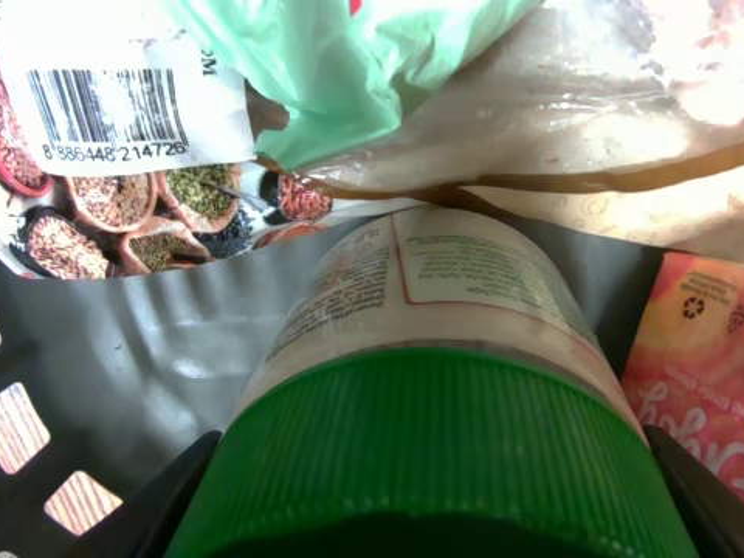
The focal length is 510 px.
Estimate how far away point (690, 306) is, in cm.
10.2
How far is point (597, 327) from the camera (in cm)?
12.8
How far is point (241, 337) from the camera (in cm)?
13.6
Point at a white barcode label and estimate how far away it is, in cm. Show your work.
Position in the image: (126, 99)
Endpoints: (6, 87), (244, 87)
Size in the image = 244 − 6 = 238 px
Real size ≈ 3.9 cm
Distance = focal length × real size / size in the image = 510 × 3.9 / 238 = 8.4 cm
